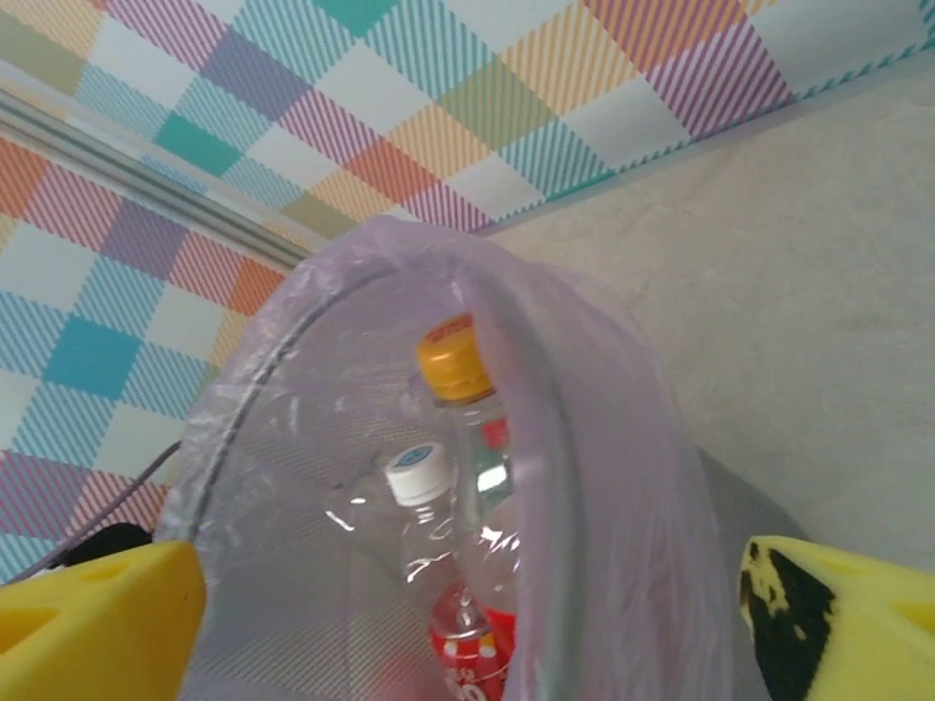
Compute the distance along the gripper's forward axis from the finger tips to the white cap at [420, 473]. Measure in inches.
5.6
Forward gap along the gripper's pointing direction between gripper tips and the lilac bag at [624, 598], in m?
0.029
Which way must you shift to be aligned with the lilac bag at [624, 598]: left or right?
right
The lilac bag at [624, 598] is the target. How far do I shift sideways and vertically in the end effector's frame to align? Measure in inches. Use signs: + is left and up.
(-1.5, -1.6)
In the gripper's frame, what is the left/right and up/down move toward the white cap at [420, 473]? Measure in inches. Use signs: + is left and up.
(0.8, -3.6)
